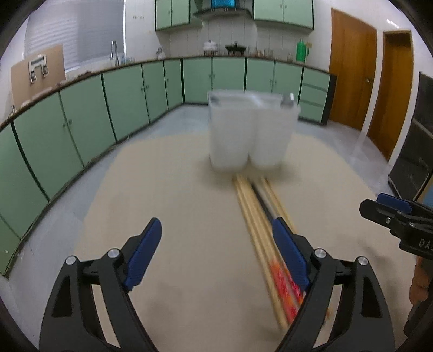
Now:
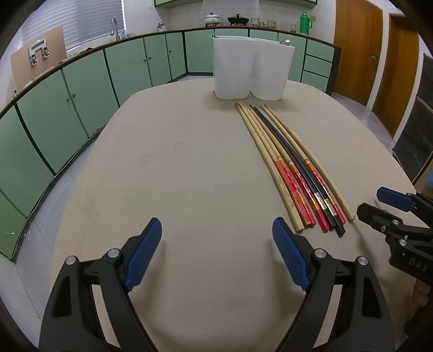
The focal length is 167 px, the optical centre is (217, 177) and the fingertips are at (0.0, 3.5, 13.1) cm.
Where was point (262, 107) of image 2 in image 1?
[261, 181]
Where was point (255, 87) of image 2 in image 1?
[253, 152]
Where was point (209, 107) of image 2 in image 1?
[204, 181]
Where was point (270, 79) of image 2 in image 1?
[271, 148]
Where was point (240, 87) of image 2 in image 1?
[238, 156]
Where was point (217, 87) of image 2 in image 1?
[213, 155]
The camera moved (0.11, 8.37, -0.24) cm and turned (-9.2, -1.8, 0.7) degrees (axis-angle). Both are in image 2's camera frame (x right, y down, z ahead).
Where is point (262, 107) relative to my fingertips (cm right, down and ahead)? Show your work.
Same point in image 1: (261, 181)
Lens distortion: too large to triangulate
Estimated depth ≈ 25.6 cm
Right of the camera ≈ 7.6 cm
Down from the camera ≈ -11.8 cm
From the fingertips = (right, down, depth) − fingertips = (7.6, -11.8, 25.6) − (0.0, 3.5, 13.1) = (7.6, -15.3, 12.5) cm
Would closing now pinch that exact spot? no
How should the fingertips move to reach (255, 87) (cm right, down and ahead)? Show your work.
Same point in image 1: (253, 152)
Lens distortion: too large to triangulate
Estimated depth ≈ 27.2 cm
Right of the camera ≈ 6.9 cm
Down from the camera ≈ -16.7 cm
From the fingertips = (right, down, depth) − fingertips = (6.9, -16.7, 27.2) − (0.0, 3.5, 13.1) = (6.9, -20.2, 14.1) cm
Would closing now pinch that exact spot? no
